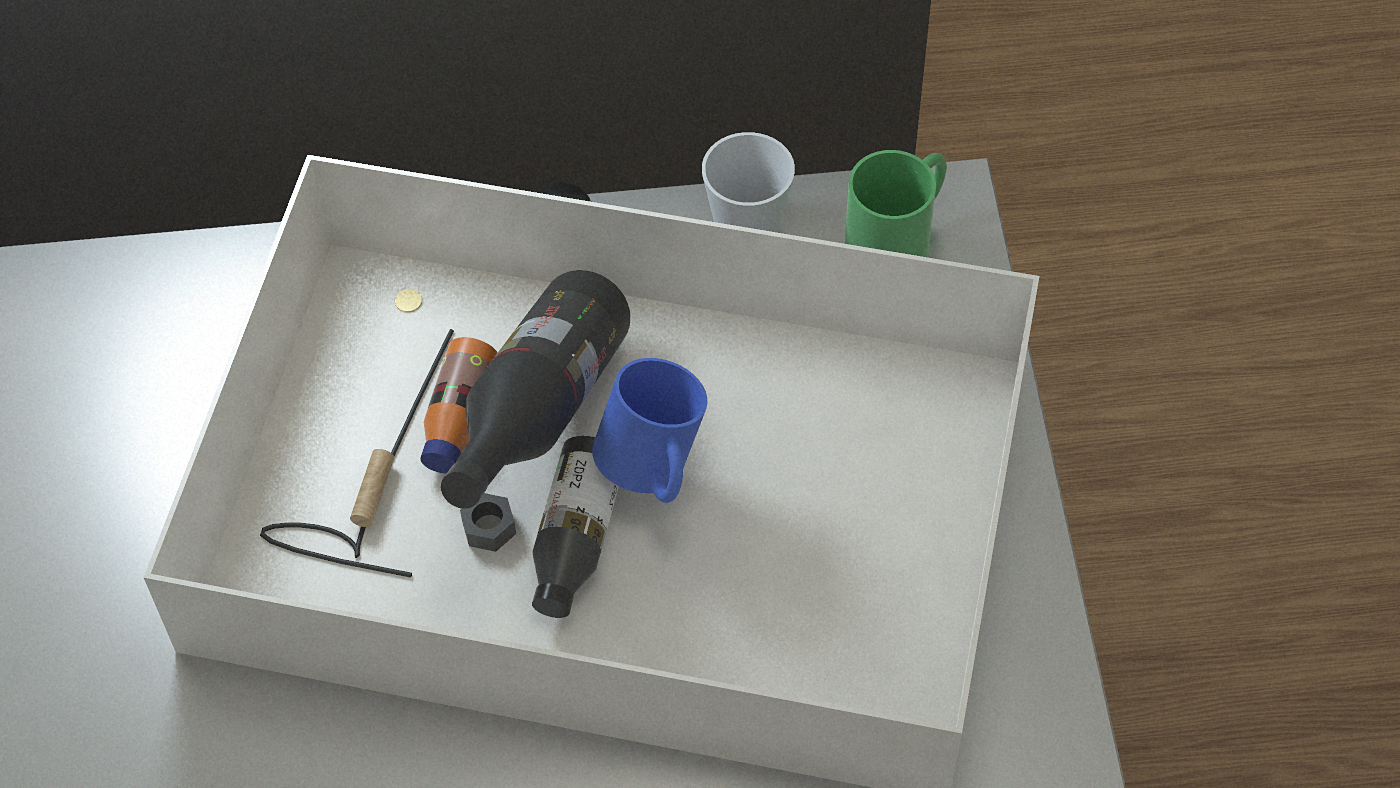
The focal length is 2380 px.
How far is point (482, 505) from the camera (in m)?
1.87
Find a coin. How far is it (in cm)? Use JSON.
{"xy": [408, 300], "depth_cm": 199.9}
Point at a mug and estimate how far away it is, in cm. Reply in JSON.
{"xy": [644, 442], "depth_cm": 179.8}
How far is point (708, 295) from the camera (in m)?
1.98
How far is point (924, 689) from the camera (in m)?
1.80
